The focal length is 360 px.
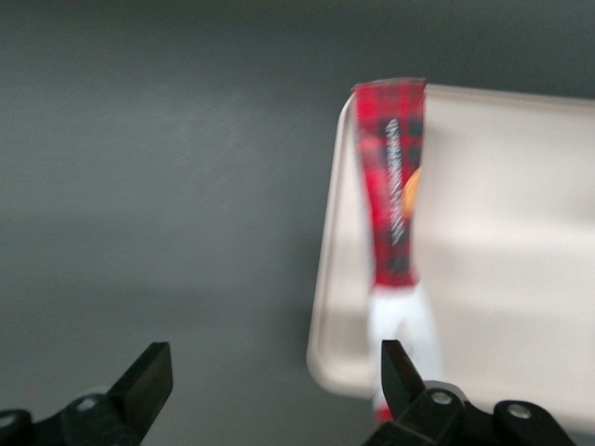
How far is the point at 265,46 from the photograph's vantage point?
0.308 m

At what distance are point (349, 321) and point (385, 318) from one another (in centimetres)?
3.9

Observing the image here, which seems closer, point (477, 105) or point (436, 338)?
point (477, 105)

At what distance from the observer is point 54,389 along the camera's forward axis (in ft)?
1.162

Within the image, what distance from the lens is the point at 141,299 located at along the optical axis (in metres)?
0.339

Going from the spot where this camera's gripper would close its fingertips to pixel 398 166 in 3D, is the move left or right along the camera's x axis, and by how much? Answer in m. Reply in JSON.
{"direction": "right", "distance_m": 0.085}

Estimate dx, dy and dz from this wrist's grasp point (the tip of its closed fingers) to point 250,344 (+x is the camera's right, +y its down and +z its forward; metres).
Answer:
(-0.034, 0.057, 0.174)

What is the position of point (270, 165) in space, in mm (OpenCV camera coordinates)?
(-26, -55, 318)

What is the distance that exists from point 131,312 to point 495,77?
0.385 metres

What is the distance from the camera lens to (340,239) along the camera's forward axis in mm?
320

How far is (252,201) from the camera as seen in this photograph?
32.3 centimetres

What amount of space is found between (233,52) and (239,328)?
247mm

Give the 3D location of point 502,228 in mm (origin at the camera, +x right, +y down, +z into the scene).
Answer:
(175, 0, 309)

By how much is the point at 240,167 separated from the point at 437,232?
0.597 feet

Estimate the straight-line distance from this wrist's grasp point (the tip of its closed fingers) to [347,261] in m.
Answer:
0.169

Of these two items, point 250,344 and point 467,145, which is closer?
point 467,145

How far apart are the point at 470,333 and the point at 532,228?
0.106m

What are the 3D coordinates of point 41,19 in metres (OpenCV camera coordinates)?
(-0.228, -0.184, 0.318)

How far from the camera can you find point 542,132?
0.981 feet

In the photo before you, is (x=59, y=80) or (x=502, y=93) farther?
(x=59, y=80)

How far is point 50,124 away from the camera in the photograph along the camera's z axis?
326 mm

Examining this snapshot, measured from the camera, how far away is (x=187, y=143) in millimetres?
321

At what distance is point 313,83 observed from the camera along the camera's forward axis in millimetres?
309

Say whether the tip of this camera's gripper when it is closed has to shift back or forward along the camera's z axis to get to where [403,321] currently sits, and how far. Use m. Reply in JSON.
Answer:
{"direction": "forward", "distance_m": 0.134}

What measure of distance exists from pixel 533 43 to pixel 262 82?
22.6 cm
